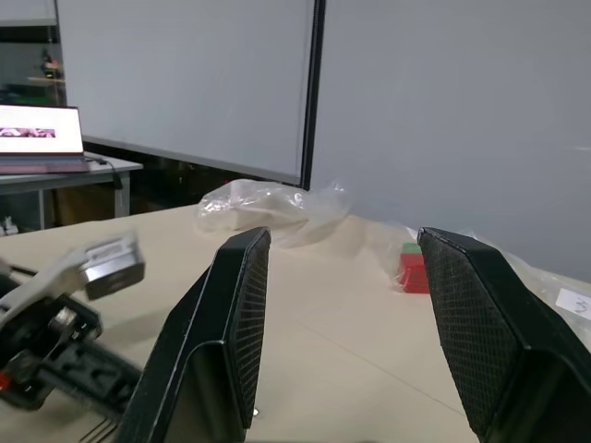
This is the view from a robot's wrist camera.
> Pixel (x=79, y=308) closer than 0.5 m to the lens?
yes
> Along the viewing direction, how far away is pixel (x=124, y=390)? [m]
approx. 0.199 m
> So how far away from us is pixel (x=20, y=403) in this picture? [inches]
approx. 7.5 in
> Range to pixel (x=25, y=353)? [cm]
approx. 18.6 cm
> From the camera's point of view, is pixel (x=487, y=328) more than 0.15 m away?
no
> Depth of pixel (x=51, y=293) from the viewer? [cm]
approx. 19.8 cm
